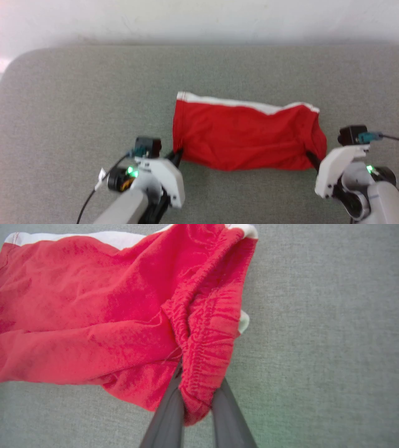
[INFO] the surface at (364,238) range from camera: 5 inches
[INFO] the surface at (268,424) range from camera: 4 inches
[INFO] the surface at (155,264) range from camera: 5 inches
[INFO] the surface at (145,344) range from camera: 5 inches
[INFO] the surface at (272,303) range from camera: 5 inches
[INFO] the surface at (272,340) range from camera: 5 inches
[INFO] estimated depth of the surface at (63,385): 5 inches
